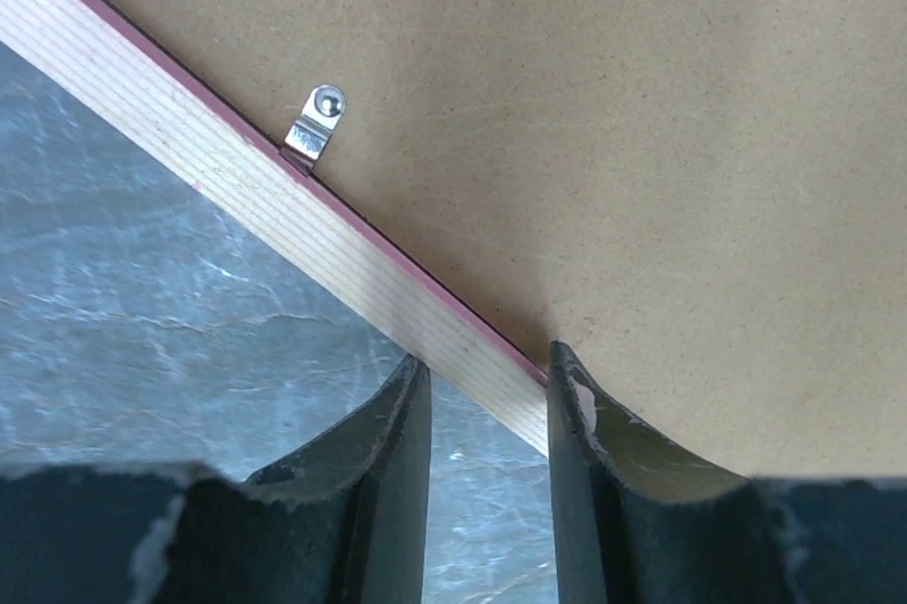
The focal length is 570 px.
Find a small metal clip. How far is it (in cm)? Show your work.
Position in the image: (311, 131)
Edges: (293, 161), (336, 87)
Span in the image = √((336 - 293)² + (161 - 87)²) = 86 px
True span ≈ 1.9 cm
Depth = focal length × true span / span in the image = 570 × 1.9 / 86 = 12.6 cm
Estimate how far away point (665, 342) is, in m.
0.161
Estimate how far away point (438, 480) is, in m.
0.069
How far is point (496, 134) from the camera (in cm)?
13.3
